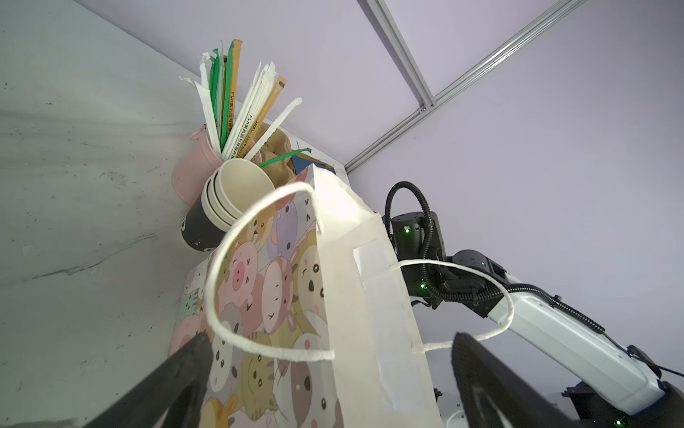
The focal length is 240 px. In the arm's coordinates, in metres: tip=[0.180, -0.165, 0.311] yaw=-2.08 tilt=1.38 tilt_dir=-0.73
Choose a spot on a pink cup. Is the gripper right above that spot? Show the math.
Pink cup: pixel (196, 168)
Where the gripper would land: (104, 425)
Offset right in the image ≈ -0.062 m (measured parallel to the ground, though from here the point appears right of the landing spot)
Offset up in the image ≈ 0.267 m
Image right, in the arm's axes = (cos(yaw), sin(yaw)) = (cos(-2.08), sin(-2.08)) = (-0.487, -0.873)
Image up, in the arm's axes = (-sin(yaw), cos(yaw)) = (0.873, -0.487)
Move = offset right × image right + offset up × image up = -0.062 × (-0.487, -0.873) + 0.267 × (0.873, -0.487) = (0.263, -0.076) m
Target = tip + move = (0.180, -0.165) + (0.263, -0.076) = (0.443, -0.241) m
Length of the move = √(0.263² + (-0.076)²) = 0.274 m
Lined up (within 0.02 m)? 0.274 ≥ 0.02, so no
